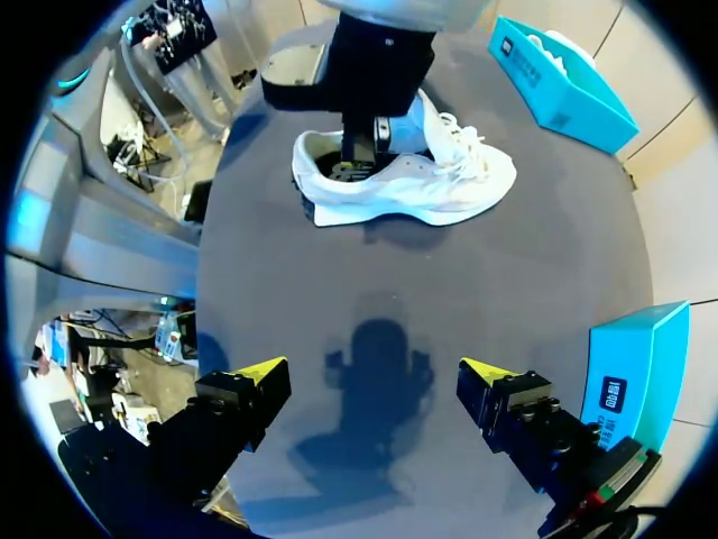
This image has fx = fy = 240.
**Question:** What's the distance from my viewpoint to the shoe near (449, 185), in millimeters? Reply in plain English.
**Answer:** From the lens, the shoe near (449, 185) is about 242 mm away.

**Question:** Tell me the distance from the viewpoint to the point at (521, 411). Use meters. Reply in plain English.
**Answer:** From the lens, the point at (521, 411) is about 0.061 m away.

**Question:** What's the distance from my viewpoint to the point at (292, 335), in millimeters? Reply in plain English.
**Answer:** The distance from the camera to the point at (292, 335) is 288 mm.

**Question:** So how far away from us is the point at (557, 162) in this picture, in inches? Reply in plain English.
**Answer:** The z-distance from the camera to the point at (557, 162) is 12.3 in.

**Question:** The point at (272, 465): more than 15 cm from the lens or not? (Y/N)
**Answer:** Y.

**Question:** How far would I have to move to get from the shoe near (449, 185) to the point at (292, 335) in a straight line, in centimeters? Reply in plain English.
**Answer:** The direct distance between the shoe near (449, 185) and the point at (292, 335) works out to 26.5 cm.

